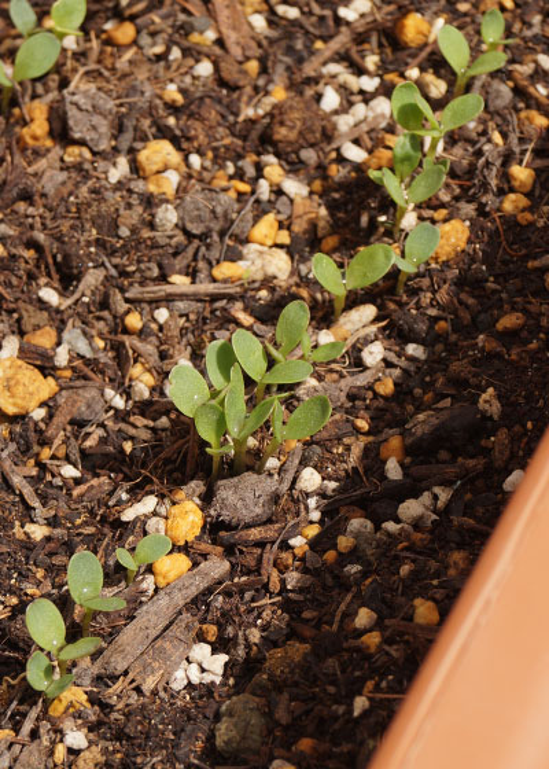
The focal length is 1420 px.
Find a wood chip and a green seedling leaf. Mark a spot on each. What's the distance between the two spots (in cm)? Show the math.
Wood chip: at (158, 617), depth ≈ 26.2 cm
Green seedling leaf: at (235, 403), depth ≈ 26.6 cm
Gap in the image plane ≈ 4.2 cm
Depth gap = 26.6 - 26.2 = 0.4 cm
Straight-line distance = √(gap in the image plane² + depth gap²) = √(4.2² + 0.4²) = 4.2 cm
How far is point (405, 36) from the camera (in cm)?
33.6
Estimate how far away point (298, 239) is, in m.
0.314
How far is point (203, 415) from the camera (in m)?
0.269
